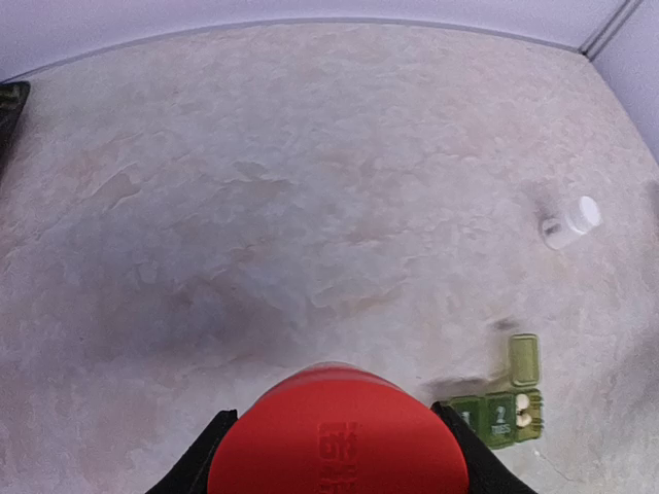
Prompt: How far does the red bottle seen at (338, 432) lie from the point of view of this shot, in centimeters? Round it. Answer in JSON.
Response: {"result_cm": 6}

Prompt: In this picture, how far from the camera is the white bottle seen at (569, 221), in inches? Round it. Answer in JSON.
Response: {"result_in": 11}

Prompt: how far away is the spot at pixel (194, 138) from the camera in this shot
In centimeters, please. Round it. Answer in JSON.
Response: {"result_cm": 29}

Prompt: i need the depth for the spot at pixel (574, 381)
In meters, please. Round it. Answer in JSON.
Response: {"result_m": 0.26}

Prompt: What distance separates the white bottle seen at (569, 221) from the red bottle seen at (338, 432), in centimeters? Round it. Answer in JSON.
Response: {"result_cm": 31}

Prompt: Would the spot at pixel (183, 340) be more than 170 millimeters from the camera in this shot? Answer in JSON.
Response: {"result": true}

